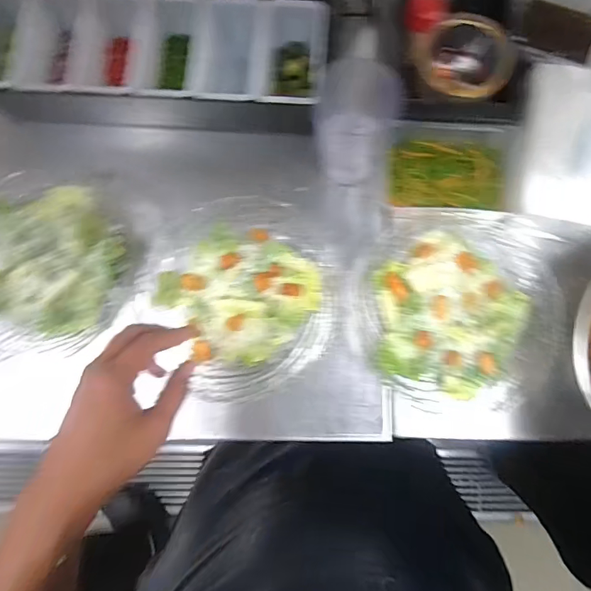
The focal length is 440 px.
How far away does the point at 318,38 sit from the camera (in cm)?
51.6

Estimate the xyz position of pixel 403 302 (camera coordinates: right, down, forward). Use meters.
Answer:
(0.133, 0.007, 0.523)

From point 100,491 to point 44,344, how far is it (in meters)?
0.28

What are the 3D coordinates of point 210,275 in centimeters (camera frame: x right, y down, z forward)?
(-10.0, -2.8, 53.7)

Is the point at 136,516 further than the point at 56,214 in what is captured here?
Yes

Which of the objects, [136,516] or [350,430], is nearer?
[350,430]

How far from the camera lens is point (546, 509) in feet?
2.52

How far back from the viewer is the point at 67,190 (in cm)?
56.8

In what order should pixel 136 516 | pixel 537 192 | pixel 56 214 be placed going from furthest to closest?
pixel 136 516
pixel 56 214
pixel 537 192

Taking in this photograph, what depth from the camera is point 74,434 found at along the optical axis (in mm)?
358

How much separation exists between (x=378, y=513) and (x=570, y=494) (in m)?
0.32

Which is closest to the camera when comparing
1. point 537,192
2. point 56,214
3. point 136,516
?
point 537,192

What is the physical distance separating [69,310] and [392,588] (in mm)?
461

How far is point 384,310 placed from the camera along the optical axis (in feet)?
1.74

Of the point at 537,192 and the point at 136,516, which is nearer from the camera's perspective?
the point at 537,192

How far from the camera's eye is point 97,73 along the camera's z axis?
584 mm

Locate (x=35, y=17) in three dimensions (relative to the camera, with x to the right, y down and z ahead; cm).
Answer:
(-32.1, -34.8, 53.6)

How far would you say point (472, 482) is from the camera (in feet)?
4.53

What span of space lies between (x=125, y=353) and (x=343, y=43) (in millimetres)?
501

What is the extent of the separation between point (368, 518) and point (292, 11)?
2.124 feet

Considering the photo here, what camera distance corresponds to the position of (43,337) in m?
0.58

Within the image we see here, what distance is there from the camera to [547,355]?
519 mm

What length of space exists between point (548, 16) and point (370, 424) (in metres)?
0.60
